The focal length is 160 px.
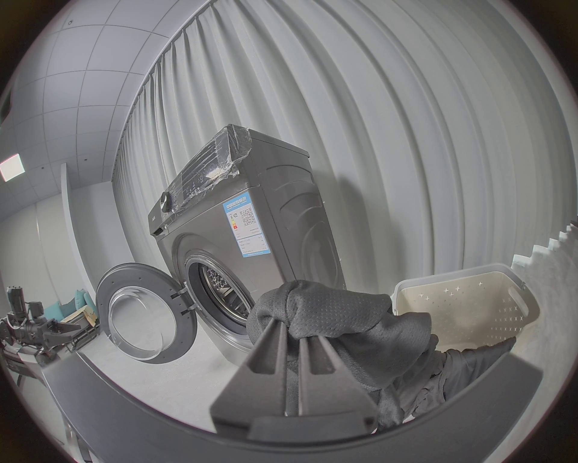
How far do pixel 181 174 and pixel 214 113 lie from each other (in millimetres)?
824

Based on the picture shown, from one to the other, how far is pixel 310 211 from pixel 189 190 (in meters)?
0.321

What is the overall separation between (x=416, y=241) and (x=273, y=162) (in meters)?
0.730

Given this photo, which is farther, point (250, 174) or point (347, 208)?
point (347, 208)

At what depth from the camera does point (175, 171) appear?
110.9cm

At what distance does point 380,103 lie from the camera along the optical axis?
49.7 cm

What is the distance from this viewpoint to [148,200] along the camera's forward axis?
1496 millimetres

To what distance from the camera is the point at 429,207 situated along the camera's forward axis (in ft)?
1.839

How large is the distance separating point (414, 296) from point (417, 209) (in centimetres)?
39.0

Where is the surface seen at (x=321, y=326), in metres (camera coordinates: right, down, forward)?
(0.016, 0.047, 0.070)

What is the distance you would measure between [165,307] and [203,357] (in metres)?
0.556

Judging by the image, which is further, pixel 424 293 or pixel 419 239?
pixel 419 239

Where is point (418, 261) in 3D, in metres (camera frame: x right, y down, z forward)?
(0.639, 0.152, 0.632)

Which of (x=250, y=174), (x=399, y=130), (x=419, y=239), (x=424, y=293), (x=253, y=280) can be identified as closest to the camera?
(x=250, y=174)

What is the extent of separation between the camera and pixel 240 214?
0.271m

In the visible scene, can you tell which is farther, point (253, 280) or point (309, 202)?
point (309, 202)

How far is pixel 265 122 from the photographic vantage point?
2.442 feet

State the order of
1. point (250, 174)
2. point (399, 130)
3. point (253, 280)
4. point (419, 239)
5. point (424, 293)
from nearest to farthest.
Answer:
point (250, 174) → point (253, 280) → point (424, 293) → point (399, 130) → point (419, 239)

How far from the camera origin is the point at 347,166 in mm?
647

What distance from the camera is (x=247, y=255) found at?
0.296m

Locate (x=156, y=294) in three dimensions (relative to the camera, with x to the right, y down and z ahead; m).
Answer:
(-0.511, 0.242, 0.462)

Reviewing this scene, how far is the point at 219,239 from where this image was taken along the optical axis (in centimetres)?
32.1

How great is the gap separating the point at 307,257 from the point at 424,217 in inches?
23.38
